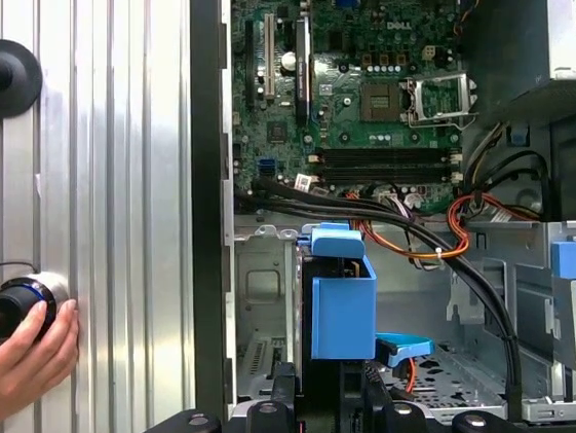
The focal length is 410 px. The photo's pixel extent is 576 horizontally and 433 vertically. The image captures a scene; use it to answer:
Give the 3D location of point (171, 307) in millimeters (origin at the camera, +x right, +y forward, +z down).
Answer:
(-124, 440, 97)

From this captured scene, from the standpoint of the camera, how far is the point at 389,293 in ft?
1.449

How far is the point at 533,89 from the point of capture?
311 mm

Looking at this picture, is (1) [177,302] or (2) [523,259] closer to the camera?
(2) [523,259]

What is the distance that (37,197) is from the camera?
44.8cm

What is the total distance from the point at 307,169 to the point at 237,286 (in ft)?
0.476

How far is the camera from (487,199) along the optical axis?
1.262 feet

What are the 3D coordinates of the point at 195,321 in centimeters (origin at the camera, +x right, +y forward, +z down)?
(-6.1, 26.9, 6.9)

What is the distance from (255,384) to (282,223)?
0.566ft

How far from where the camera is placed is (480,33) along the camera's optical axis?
39.3 cm

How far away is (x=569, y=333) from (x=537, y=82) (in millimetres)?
186

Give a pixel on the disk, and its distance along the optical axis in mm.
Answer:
(342, 300), 128 mm

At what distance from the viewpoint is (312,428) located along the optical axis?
13.5 centimetres

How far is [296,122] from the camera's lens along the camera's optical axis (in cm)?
42.4

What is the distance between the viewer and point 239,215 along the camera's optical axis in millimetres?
433

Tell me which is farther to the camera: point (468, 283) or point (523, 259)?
point (468, 283)

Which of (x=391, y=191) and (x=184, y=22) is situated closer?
(x=391, y=191)

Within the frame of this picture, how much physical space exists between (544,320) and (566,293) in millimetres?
40
